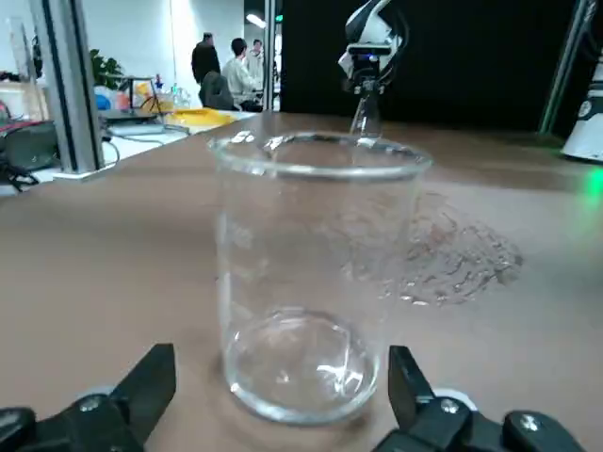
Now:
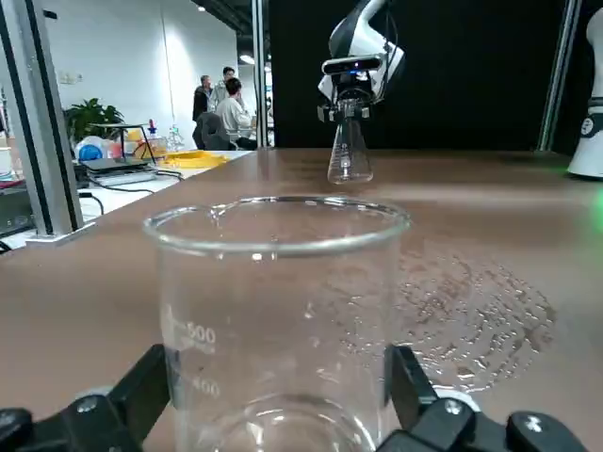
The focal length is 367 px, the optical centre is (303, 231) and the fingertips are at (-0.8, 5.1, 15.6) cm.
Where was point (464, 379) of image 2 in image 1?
[439, 299]
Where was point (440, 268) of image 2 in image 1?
[430, 222]
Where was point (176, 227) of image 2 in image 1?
[236, 149]
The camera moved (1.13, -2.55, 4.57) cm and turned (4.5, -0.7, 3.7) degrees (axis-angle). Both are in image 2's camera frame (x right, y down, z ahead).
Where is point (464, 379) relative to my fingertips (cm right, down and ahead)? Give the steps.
Match in image 1: (439, 299)
Lens distortion: small
Corrected for the turn = (439, 299) rotated by (-4.5, 0.7, -3.7) degrees = (452, 320)
Parallax in y = 320 − 379 = -59 px
Pixels from centre = 320 − 231 = 89 px
Depth = (focal length × move down − pixels from centre × move ahead) ÷ parallax = (367 × (-2.55) − 89 × 4.57) ÷ (-59) = (-935.85 − 406.73) ÷ (-59) = -1342.58 ÷ (-59) = 22.8 cm
Right of the camera ≈ 10.1 cm
Down from the camera ≈ 9.3 cm
From the fingertips = (right, down, depth) − fingertips = (10.1, 9.3, 22.8) − (-0.8, 5.1, 15.6) = (10.9, 4.2, 7.2) cm
Would closing now pinch that exact spot? no
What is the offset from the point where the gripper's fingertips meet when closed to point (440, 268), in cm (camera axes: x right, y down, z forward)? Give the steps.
Match in image 1: (430, 222)
Lens distortion: small
Corrected for the turn = (430, 222) rotated by (-4.5, 0.7, -3.7) degrees = (435, 242)
Parallax in y = 242 − 268 = -26 px
Pixels from centre = 242 − 231 = 11 px
Depth = (focal length × move down − pixels from centre × move ahead) ÷ parallax = (367 × (-2.55) − 11 × 4.57) ÷ (-26) = (-935.85 − 50.27) ÷ (-26) = -986.12 ÷ (-26) = 37.9 cm
Right of the camera ≈ 14.3 cm
Down from the camera ≈ 3.9 cm
From the fingertips = (right, down, depth) − fingertips = (14.3, 3.9, 37.9) − (-0.8, 5.1, 15.6) = (15.1, -1.2, 22.3) cm
Would closing now pinch that exact spot? no
